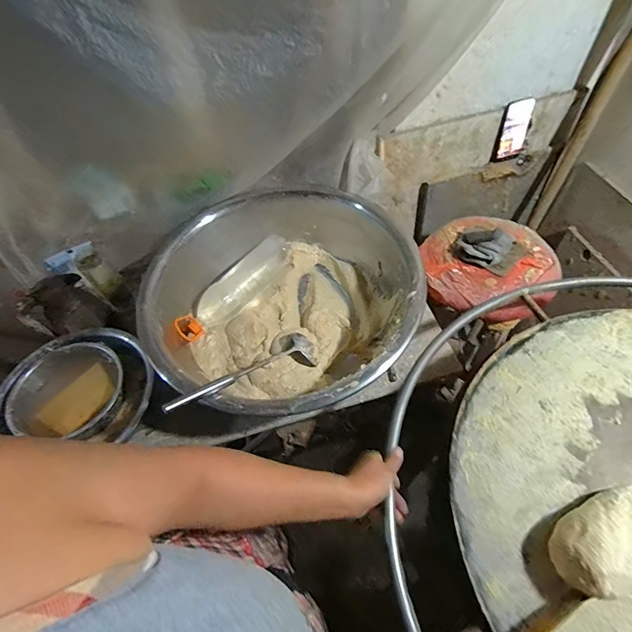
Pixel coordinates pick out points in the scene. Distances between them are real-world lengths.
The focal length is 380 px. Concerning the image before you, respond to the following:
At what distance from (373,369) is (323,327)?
246 mm

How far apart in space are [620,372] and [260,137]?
84.1 centimetres

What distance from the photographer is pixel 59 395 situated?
83.9 centimetres

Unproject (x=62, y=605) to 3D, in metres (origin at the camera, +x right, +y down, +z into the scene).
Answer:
(-0.116, 0.132, 0.175)

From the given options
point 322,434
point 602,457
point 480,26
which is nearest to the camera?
point 602,457

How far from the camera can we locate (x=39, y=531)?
7.41 inches

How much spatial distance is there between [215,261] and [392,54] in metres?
0.624

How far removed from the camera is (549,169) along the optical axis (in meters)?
1.162

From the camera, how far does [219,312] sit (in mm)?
943

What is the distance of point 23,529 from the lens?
183 mm

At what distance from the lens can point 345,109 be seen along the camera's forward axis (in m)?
0.869

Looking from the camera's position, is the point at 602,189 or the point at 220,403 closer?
the point at 220,403

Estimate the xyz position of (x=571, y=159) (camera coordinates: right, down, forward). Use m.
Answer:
(0.743, -0.454, 1.114)

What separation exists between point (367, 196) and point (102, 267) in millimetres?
680

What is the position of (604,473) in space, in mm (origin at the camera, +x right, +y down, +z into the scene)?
(395, 215, 524)

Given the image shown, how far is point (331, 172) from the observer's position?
95.3 cm

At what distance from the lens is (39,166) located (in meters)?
0.888

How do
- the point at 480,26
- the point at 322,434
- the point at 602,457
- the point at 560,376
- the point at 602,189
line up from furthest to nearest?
the point at 322,434, the point at 602,189, the point at 480,26, the point at 560,376, the point at 602,457

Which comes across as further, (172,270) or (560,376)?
(172,270)

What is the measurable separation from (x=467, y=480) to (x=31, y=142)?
1.074m

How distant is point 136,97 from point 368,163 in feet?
1.824

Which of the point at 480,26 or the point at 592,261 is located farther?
the point at 592,261

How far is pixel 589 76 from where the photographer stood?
100.3 centimetres
